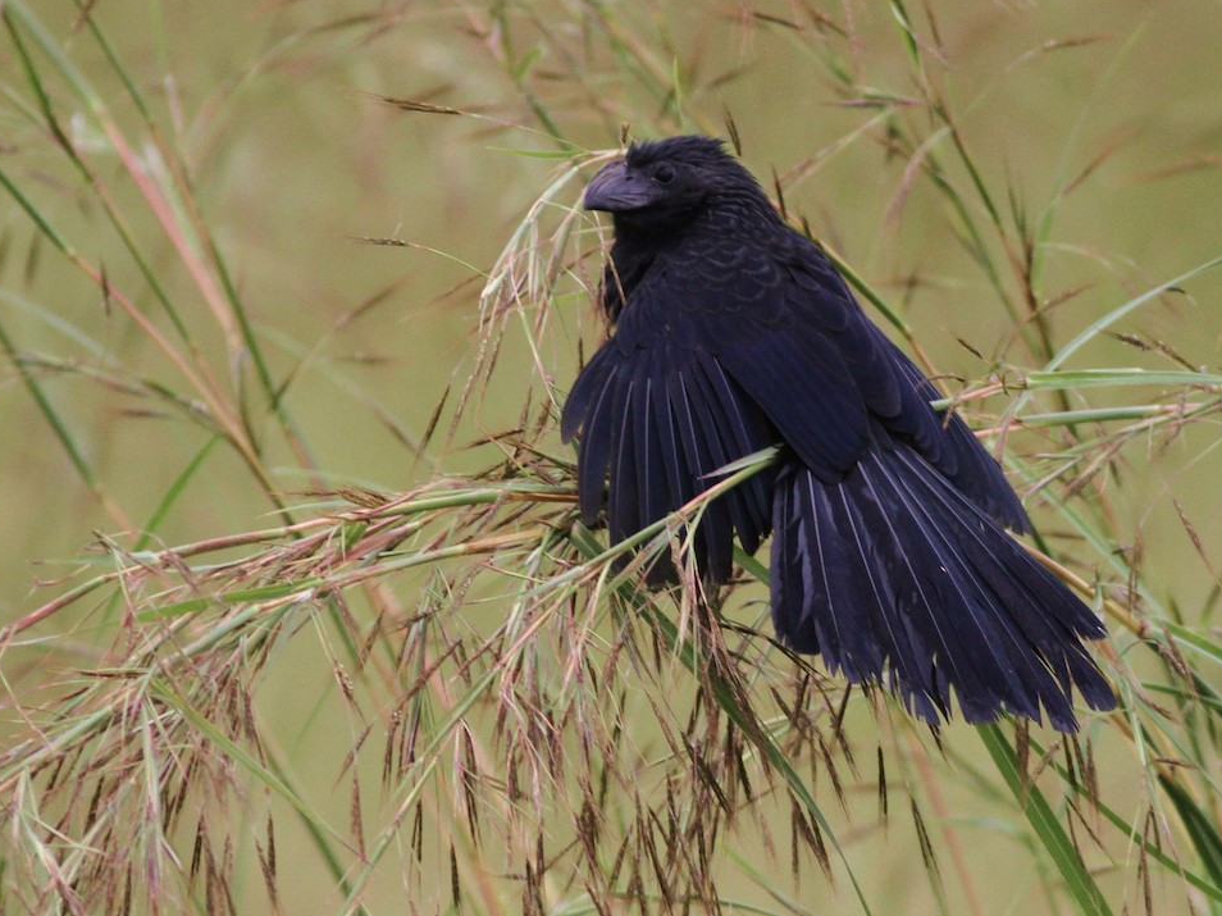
In camera coordinates, the black bird has a depth of 970mm.
The depth of the point at 821,346 is 1039mm.
Between the point at 447,506 and the point at 735,405, the object deeper in the scene is the point at 735,405.
The camera sees the point at 826,561 at a depth of 907mm.
